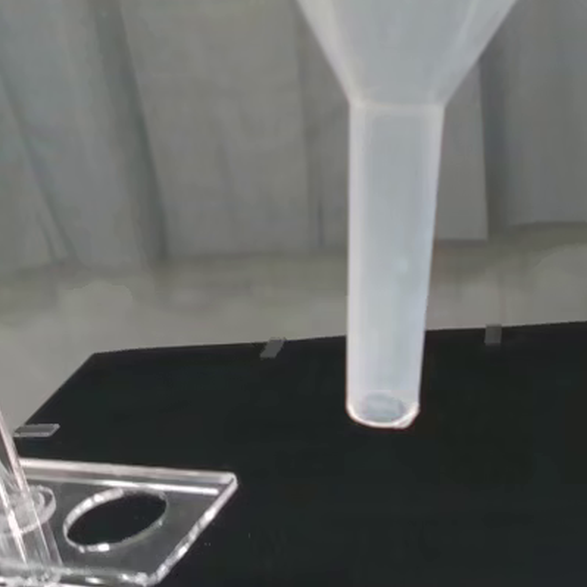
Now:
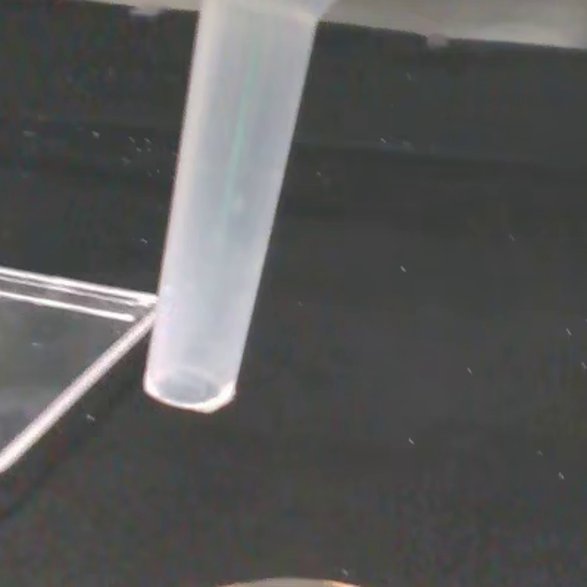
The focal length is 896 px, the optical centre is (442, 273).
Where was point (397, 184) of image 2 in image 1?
[455, 557]
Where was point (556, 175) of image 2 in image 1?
[572, 523]
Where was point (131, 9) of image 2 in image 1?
[263, 348]
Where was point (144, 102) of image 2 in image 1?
[279, 484]
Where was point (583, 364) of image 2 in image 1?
out of view
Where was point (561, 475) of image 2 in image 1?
out of view
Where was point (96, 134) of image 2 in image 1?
[250, 535]
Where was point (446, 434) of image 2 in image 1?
out of view
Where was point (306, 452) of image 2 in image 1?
out of view
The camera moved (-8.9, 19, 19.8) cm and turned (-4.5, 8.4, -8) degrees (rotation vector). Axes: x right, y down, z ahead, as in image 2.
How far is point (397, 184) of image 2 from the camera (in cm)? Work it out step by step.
In image 1: (455, 557)
Lens distortion: small
Corrected for the turn = (455, 557) rotated by (4.5, -8.4, 8) degrees = (290, 474)
Parallax in y = 474 - 184 = 290 px
Pixels from centre = 474 - 273 = 201 px
Depth = (focal length * move down - pixels from centre * move ahead) / parallax = (896 * 19 - 201 * 19.8) / 290 = (17024 - 3979.8) / 290 = 13044.2 / 290 = 45.0 cm
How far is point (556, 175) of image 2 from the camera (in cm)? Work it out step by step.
In image 1: (572, 523)
Lens distortion: small
Corrected for the turn = (572, 523) rotated by (4.5, -8.4, 8) degrees = (409, 453)
Parallax in y = 453 - 175 = 278 px
Pixels from centre = 453 - 273 = 180 px
Depth = (focal length * move down - pixels from centre * move ahead) / parallax = (896 * 19 - 180 * 19.8) / 278 = (17024 - 3564) / 278 = 13460 / 278 = 48.4 cm
